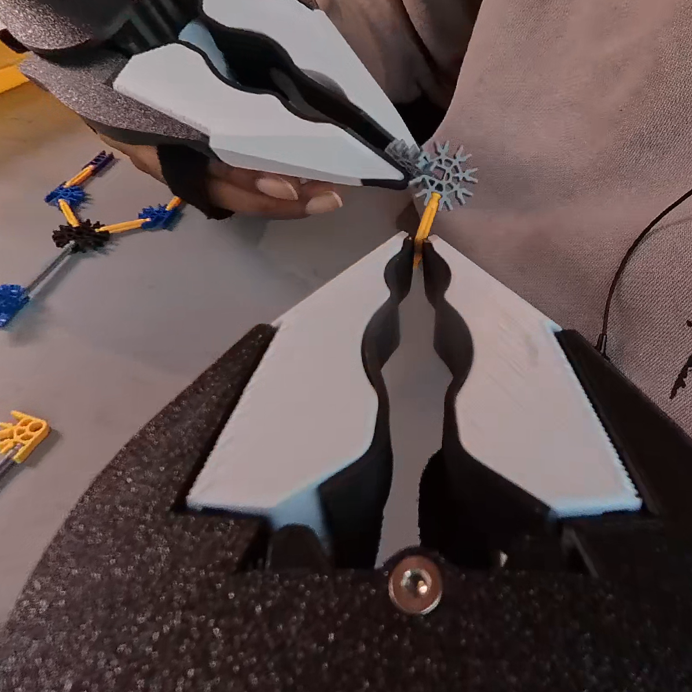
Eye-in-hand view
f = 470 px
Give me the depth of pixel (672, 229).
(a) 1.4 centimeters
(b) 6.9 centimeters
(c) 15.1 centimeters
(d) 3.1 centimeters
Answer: c
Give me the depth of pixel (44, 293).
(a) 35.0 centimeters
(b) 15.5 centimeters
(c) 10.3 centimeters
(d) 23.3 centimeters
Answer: d
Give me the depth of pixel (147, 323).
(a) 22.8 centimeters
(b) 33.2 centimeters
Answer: a
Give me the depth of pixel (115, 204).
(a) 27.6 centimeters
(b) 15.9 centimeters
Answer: a
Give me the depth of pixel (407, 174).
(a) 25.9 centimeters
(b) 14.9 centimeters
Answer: b
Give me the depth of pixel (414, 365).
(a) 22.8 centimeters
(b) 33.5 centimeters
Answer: a
